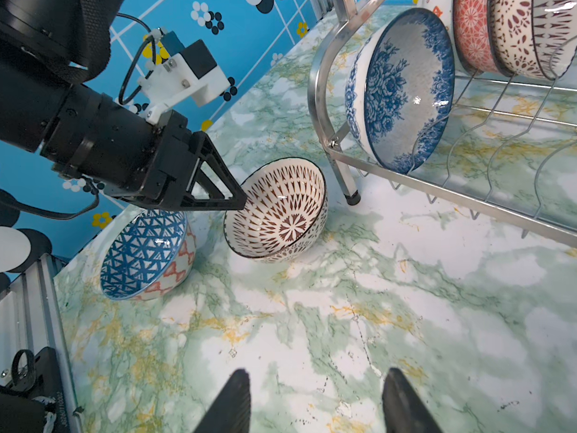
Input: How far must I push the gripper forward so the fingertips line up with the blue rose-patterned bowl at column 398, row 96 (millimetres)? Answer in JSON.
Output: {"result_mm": 256}
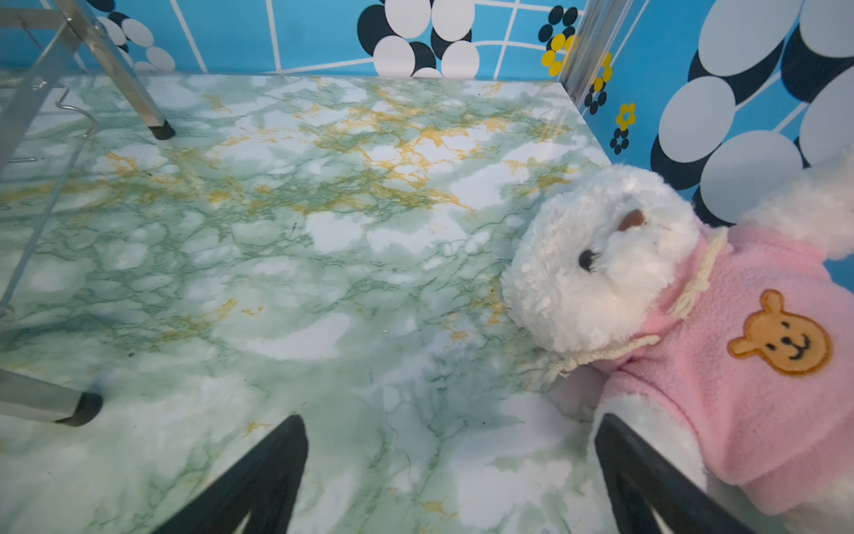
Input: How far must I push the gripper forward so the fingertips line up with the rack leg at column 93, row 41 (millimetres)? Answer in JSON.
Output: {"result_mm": 188}
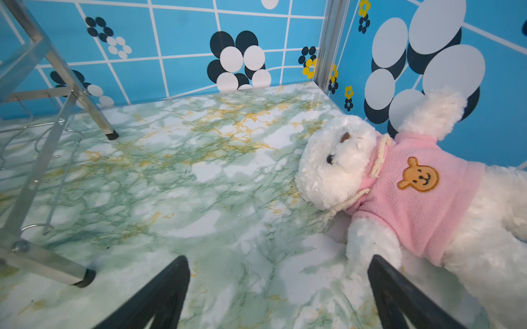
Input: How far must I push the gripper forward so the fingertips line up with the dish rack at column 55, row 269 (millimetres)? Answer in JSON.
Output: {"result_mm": 44}
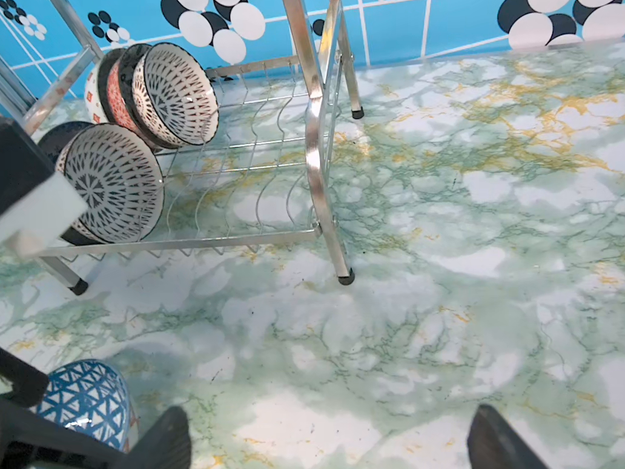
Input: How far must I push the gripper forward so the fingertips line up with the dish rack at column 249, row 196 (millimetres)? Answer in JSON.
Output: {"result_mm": 376}
